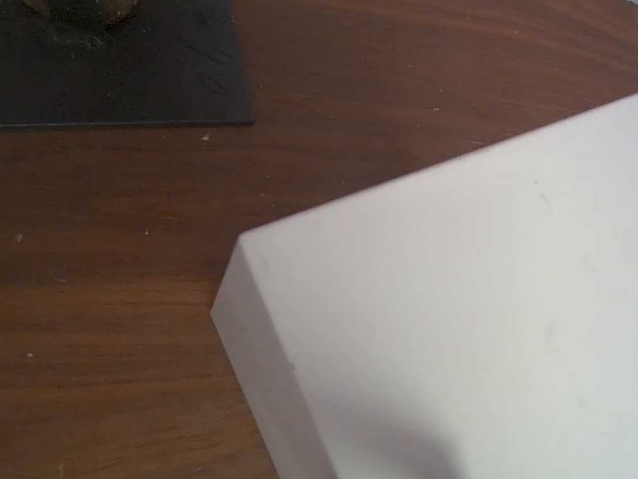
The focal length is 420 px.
Q1. Distance of the spot at pixel <240, 273> from the lens? Measure in mm. Just the number.
A1. 94

Q2. Order the spot at pixel <418, 262> and the spot at pixel <78, 158> by distance to the camera: which is closest?
A2. spot at pixel <418, 262>

Q3. Pick the farther one: the spot at pixel <139, 380> or the spot at pixel <391, 349>.
A3. spot at pixel <139, 380>

Q4. Which of the spot at pixel <4, 188> and the spot at pixel <451, 456> is the camera farther from?
A4. spot at pixel <4, 188>

